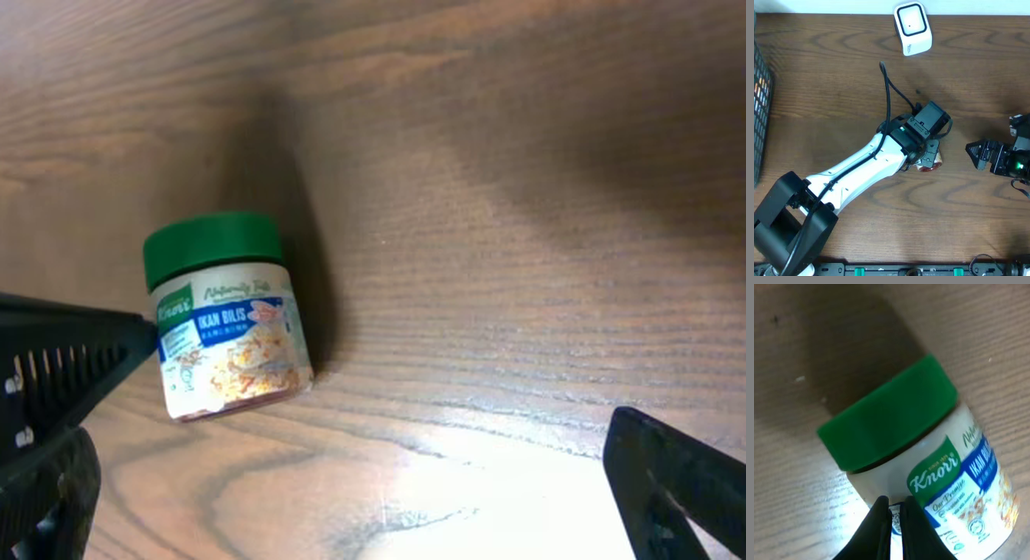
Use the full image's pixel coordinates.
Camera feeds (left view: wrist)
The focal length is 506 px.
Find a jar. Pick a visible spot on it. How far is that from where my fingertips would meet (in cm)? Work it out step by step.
Where the fingertips would meet: pixel (338, 463), depth ≈ 9.5 cm
Jar: pixel (241, 371), depth ≈ 20.4 cm
Ahead = object depth - fingertip depth = 20.4 - 9.5 = 10.9 cm
Right of the fingertips ≈ -3.9 cm
Down from the fingertips ≈ 0.3 cm
Total distance = sqrt(ahead^2 + right^2 + down^2) = sqrt(10.9^2 + (-3.9)^2 + 0.3^2) = 11.6 cm
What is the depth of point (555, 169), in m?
0.196
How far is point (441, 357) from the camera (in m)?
0.216
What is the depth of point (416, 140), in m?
0.228
